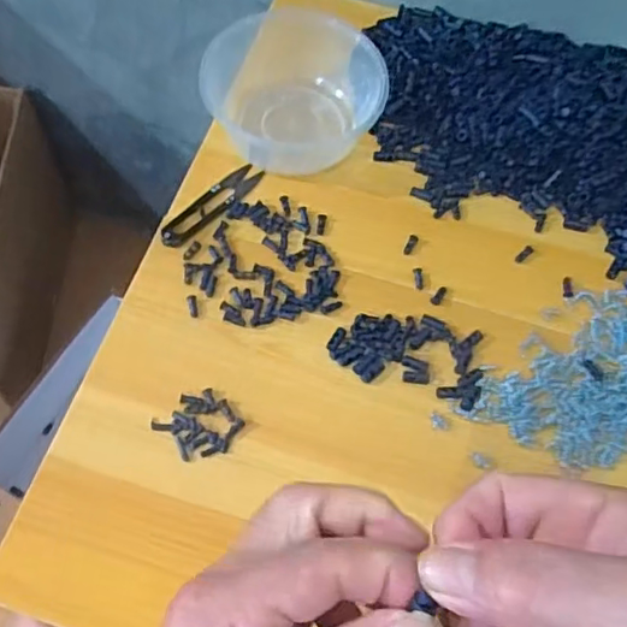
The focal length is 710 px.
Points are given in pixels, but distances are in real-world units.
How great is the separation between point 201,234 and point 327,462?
0.201 meters

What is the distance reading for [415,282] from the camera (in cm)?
53.3

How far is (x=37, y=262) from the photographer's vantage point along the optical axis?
96.5 cm

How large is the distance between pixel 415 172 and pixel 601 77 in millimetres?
189

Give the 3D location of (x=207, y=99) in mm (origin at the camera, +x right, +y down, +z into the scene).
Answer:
(-83, -166, 554)

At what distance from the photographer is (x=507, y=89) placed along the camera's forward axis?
0.607 m

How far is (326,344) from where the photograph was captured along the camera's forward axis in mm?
506

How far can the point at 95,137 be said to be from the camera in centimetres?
100.1

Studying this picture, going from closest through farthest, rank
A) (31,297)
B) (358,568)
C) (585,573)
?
1. (585,573)
2. (358,568)
3. (31,297)

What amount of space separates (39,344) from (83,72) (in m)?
0.383

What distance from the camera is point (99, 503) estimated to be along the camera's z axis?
1.465 feet

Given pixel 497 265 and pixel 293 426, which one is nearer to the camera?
pixel 293 426

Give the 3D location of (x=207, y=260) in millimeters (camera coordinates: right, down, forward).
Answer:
(-80, -40, 533)

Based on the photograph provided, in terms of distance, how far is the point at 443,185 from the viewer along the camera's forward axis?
0.580 m

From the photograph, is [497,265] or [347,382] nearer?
[347,382]

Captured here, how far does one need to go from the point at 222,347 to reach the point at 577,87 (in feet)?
1.193

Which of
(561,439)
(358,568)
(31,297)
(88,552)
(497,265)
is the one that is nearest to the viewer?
(358,568)

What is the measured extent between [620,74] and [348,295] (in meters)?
0.327

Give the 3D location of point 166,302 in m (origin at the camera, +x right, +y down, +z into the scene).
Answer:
(-0.107, -0.008, 0.512)

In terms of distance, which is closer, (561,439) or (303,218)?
(561,439)

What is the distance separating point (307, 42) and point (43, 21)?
1.392 feet

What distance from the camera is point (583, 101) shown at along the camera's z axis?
580 millimetres

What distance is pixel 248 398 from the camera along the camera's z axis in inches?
19.00
